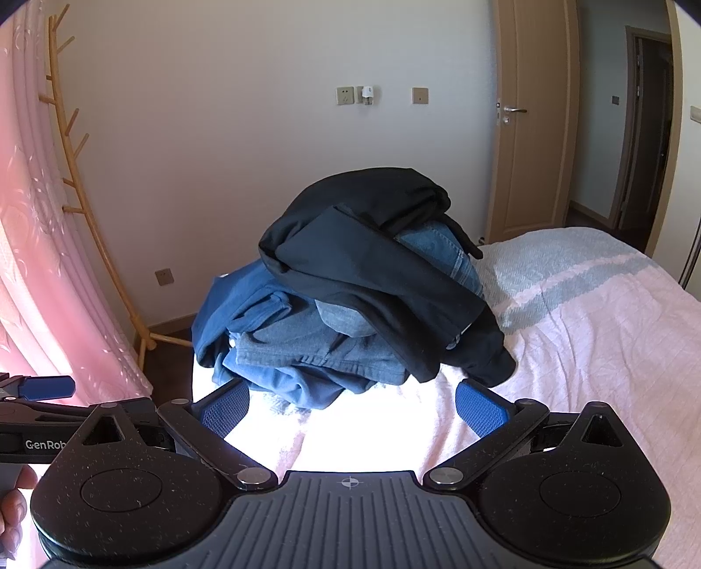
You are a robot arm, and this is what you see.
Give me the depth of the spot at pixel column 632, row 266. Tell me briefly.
Roughly 0.82 meters.
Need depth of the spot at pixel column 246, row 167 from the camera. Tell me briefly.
1.28 meters from the camera.
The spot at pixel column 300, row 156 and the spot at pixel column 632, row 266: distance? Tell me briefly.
roughly 1.41 meters
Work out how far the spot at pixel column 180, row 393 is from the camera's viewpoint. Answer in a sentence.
The depth is 1.21 meters.
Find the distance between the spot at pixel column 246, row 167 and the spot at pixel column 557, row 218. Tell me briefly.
~2.03 meters
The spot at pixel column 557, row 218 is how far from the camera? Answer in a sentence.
I'd estimate 1.95 meters.
